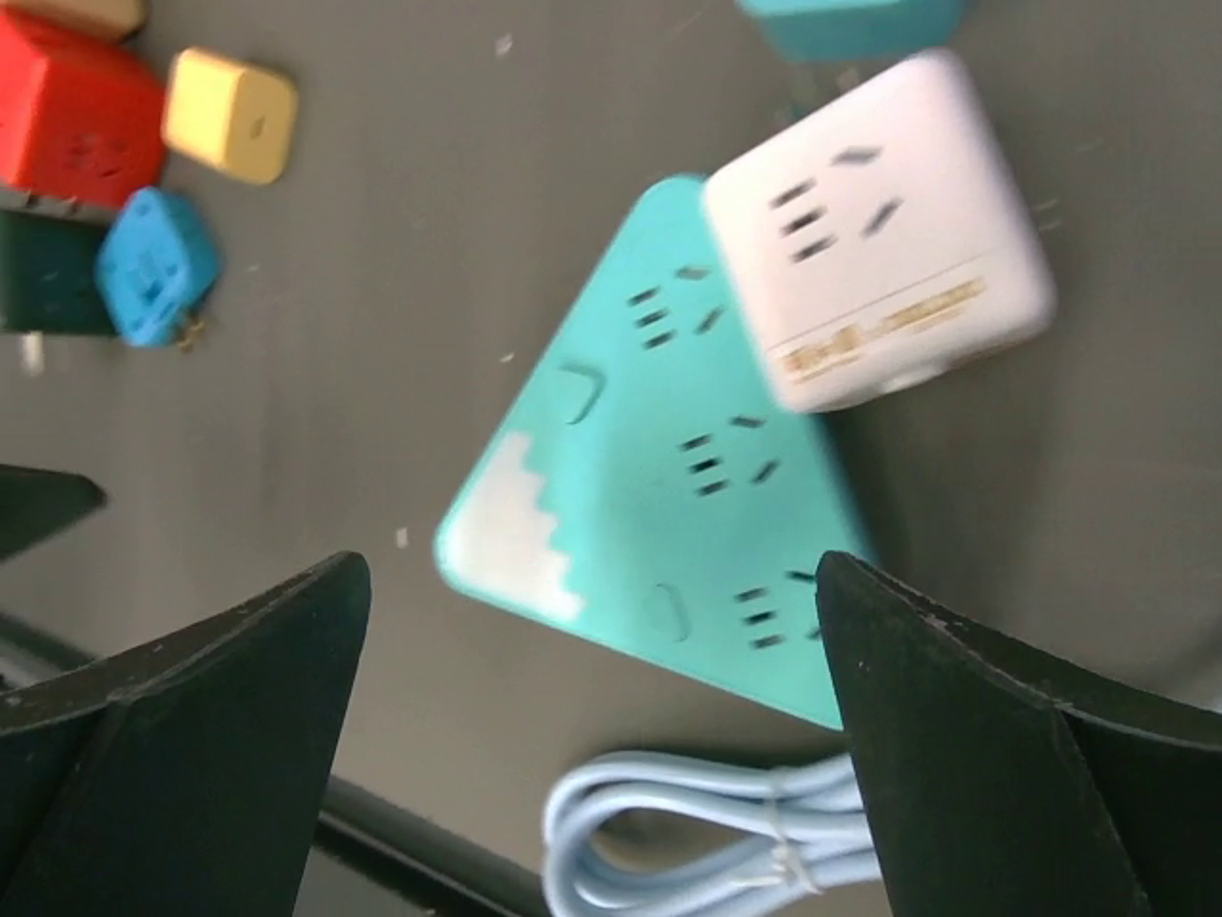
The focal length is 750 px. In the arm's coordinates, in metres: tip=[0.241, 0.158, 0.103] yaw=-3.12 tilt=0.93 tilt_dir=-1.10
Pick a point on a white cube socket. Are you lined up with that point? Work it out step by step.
White cube socket: pixel (875, 234)
Going straight down, the gripper lands at: (697, 532)
Error right in the picture ≈ 0.046 m
Error up in the picture ≈ 0.067 m
Picture right, in the arm's axes = (cos(yaw), sin(yaw)) = (cos(-3.12), sin(-3.12)) = (-1.000, -0.022)
Picture up, in the arm's axes = (-sin(yaw), cos(yaw)) = (0.022, -1.000)
Move = error right × picture right + error up × picture up = 0.046 × (-1.000, -0.022) + 0.067 × (0.022, -1.000) = (-0.045, -0.068) m
New position = tip + move = (0.241, 0.158) + (-0.045, -0.068) = (0.196, 0.090) m
Length of the move = √((-0.045)² + (-0.068)²) = 0.082 m
Lined up (within 0.02 m)? 0.082 ≥ 0.02, so no
